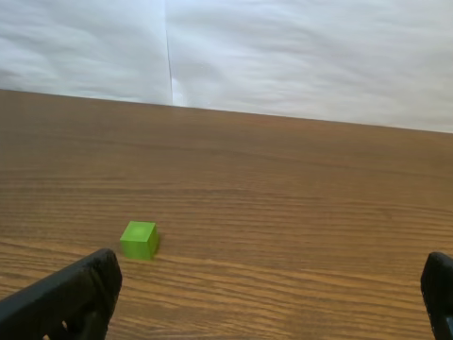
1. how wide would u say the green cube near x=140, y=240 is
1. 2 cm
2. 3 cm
2.
